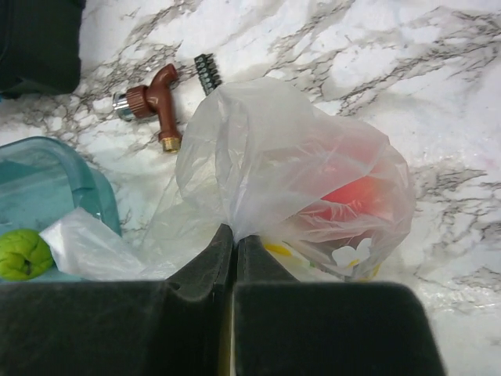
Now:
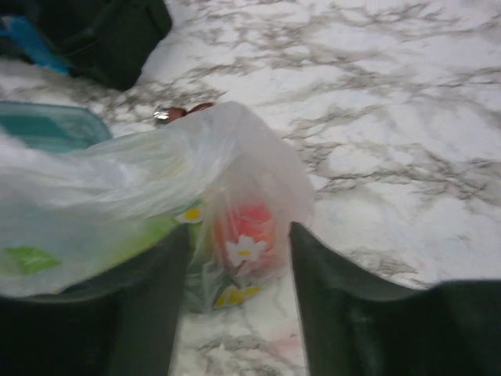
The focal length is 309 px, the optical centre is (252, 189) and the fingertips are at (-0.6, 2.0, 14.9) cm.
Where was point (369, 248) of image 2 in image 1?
[418, 165]
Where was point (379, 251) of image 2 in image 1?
[431, 164]
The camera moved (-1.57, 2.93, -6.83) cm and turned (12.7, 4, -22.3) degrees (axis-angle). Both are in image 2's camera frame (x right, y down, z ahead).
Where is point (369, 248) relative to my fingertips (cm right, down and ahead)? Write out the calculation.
Same point in image 1: (418, 165)
Lens distortion: small
Corrected for the turn = (418, 165) rotated by (-12.7, -4, 22.3) degrees = (380, 293)
Parallax in y = 293 − 248 = 45 px
Pixels from centre = 293 − 189 = 104 px
Depth = (focal length × move down − pixels from centre × move ahead) / parallax = (309 × 2.93 − 104 × (-6.83)) / 45 = (905.37 − (-710.32)) / 45 = 1615.69 / 45 = 35.9 cm
Right of the camera ≈ 13.8 cm
Down from the camera ≈ 6.9 cm
Offset = (right, down, depth) − fingertips = (13.8, 6.9, 35.9) − (-0.6, 2.0, 14.9) = (14.4, 4.9, 21.0) cm
Is that point where the fingertips would close? no
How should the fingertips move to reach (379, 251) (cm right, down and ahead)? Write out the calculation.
Same point in image 1: (431, 164)
Lens distortion: small
Corrected for the turn = (431, 164) rotated by (-12.7, -4, 22.3) degrees = (392, 296)
Parallax in y = 296 − 251 = 45 px
Pixels from centre = 296 − 189 = 107 px
Depth = (focal length × move down − pixels from centre × move ahead) / parallax = (309 × 2.93 − 107 × (-6.83)) / 45 = (905.37 − (-730.81)) / 45 = 1636.18 / 45 = 36.4 cm
Right of the camera = (x − centre x) × depth / focal length = (379 − 252) × 36.4 / 309 = 15.0 cm
Down from the camera = (y − centre y) × depth / focal length = (251 − 189) × 36.4 / 309 = 7.3 cm
Offset = (right, down, depth) − fingertips = (15.0, 7.3, 36.4) − (-0.6, 2.0, 14.9) = (15.6, 5.3, 21.5) cm
Is that point where the fingertips would close? no
